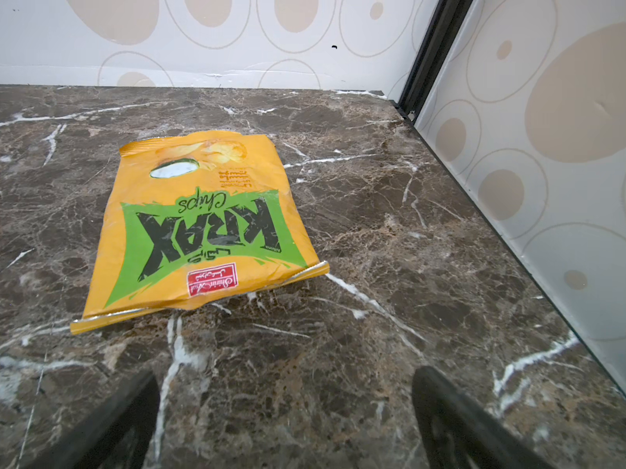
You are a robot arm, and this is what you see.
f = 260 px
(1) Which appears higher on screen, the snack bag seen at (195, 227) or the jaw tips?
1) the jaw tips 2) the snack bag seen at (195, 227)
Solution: 2) the snack bag seen at (195, 227)
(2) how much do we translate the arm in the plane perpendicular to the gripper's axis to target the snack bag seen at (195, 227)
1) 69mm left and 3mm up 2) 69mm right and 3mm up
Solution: 1) 69mm left and 3mm up
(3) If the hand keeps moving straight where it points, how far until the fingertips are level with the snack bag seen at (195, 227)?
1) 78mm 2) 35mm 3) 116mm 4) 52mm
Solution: 3) 116mm
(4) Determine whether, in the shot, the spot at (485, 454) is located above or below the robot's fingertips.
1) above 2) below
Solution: 2) below
